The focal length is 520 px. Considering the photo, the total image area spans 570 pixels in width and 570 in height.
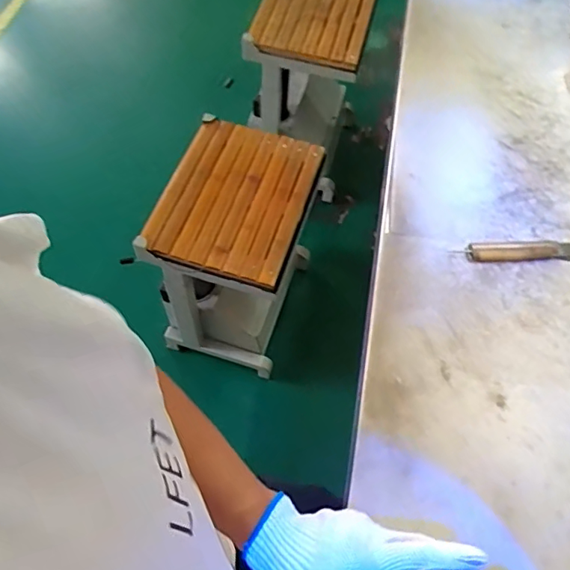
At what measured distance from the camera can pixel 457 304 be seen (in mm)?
656

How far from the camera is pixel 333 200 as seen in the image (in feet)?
5.40

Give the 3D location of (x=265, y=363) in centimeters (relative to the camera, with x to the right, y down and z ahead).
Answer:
(-4.8, 19.6, 131.5)

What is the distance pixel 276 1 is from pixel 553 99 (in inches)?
28.72

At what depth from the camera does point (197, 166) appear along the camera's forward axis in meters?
1.07

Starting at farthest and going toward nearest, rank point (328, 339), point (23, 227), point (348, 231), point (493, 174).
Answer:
point (348, 231) > point (328, 339) > point (493, 174) > point (23, 227)

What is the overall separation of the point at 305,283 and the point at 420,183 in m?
0.84

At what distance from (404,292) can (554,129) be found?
40.7 centimetres

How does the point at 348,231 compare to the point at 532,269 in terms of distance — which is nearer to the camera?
the point at 532,269

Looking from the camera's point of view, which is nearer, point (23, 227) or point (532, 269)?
point (23, 227)

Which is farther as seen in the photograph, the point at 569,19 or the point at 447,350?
the point at 569,19

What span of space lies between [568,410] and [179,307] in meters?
0.88

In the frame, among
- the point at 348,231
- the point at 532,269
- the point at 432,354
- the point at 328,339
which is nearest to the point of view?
the point at 432,354

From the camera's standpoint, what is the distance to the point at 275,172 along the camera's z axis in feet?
3.55

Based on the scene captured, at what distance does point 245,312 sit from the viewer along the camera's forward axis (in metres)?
1.20

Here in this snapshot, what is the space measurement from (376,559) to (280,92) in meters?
1.21

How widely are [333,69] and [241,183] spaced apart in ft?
1.27

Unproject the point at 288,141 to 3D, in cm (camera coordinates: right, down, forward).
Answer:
(0.7, -30.7, 112.2)

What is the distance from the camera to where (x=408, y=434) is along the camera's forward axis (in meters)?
0.58

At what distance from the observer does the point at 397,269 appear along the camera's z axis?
669 millimetres

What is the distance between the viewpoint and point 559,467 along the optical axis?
0.57 metres

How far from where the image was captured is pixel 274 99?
1.40 meters

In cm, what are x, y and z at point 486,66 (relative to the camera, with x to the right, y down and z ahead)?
(33.6, -36.4, 87.3)
